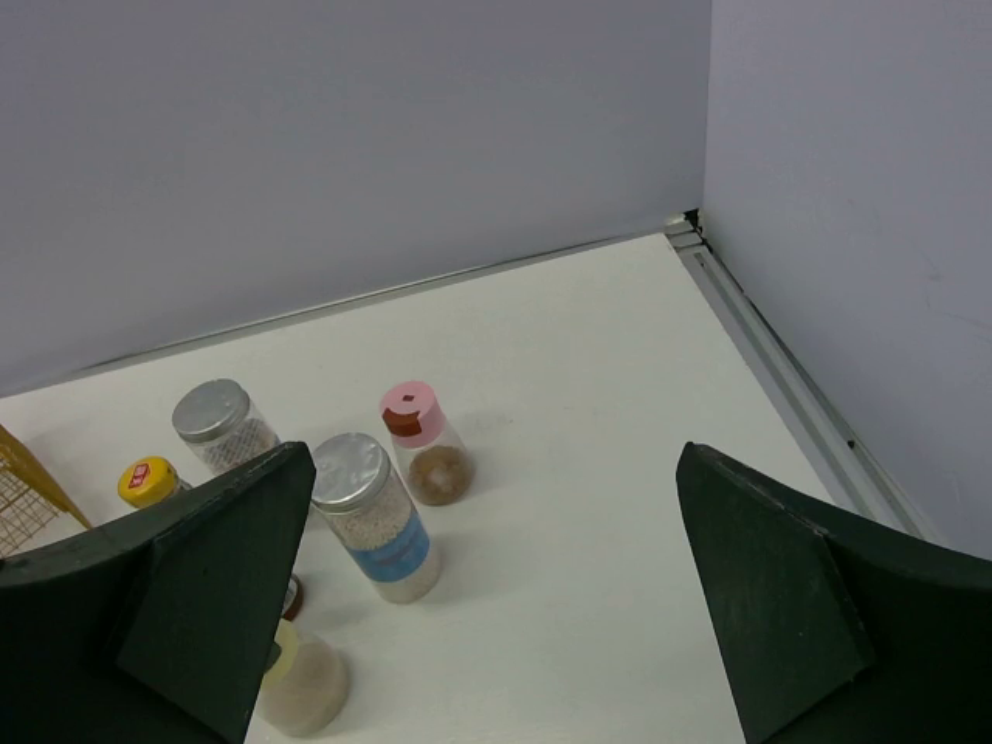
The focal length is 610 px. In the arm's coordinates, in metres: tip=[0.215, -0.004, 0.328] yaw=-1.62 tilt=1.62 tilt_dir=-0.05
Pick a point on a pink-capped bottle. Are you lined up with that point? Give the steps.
Pink-capped bottle: at (431, 456)
Going straight down, the gripper lands: below the picture
Error right in the picture ≈ -0.110 m
Error up in the picture ≈ 0.211 m
Picture right, in the arm's axes = (cos(yaw), sin(yaw)) = (cos(-1.62), sin(-1.62)) = (-0.049, -0.999)
Picture up, in the arm's axes = (-sin(yaw), cos(yaw)) = (0.999, -0.049)
Move = error right × picture right + error up × picture up = -0.110 × (-0.049, -0.999) + 0.211 × (0.999, -0.049) = (0.216, 0.100) m
Target = tip + move = (0.215, -0.004) + (0.216, 0.100) = (0.431, 0.096) m
Distance to move = √(0.216² + 0.100²) = 0.238 m
Lined up (within 0.02 m)? 0.238 ≥ 0.02, so no
